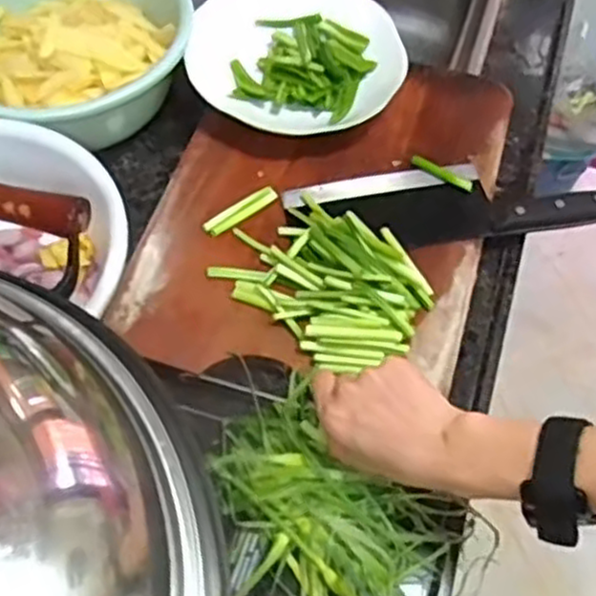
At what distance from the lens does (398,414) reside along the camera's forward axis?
0.474 meters

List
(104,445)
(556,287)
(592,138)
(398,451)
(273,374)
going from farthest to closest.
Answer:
(556,287)
(592,138)
(273,374)
(398,451)
(104,445)

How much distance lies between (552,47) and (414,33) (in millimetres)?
290

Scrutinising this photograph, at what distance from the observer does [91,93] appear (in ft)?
2.258

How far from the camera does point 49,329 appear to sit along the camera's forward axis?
0.408 m

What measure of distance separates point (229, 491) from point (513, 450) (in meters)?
0.201

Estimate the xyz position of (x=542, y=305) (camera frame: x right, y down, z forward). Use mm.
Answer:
(511, 15, 1556)

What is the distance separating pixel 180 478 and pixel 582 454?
21.9 cm

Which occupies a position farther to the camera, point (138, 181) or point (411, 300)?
point (138, 181)

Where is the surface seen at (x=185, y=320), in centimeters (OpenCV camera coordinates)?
(-8.9, 1.8, 59.0)

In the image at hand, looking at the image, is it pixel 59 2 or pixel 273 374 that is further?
pixel 59 2

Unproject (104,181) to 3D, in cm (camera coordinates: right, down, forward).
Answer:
(-15.0, -9.0, 57.4)

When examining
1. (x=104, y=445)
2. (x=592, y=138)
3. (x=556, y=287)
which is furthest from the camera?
(x=556, y=287)

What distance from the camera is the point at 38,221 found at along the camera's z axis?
438 millimetres

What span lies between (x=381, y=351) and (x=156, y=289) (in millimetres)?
188

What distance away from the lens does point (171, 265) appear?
24.12 inches

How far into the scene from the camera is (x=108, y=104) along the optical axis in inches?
26.39

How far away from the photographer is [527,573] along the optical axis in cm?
119.4

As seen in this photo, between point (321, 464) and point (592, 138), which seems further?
point (592, 138)

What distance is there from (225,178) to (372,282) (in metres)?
0.174

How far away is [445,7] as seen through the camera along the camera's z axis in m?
1.025

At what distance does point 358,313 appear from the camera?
22.67 inches

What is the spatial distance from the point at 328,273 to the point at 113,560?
0.982 feet
